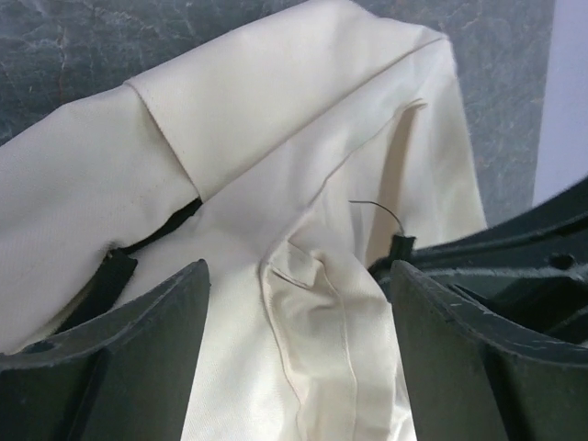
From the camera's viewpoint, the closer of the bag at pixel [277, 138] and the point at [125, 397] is the point at [125, 397].
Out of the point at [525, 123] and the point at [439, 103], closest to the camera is the point at [439, 103].
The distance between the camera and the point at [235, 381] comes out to 17.3 cm.
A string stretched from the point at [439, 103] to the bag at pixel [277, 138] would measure 12.1 cm.
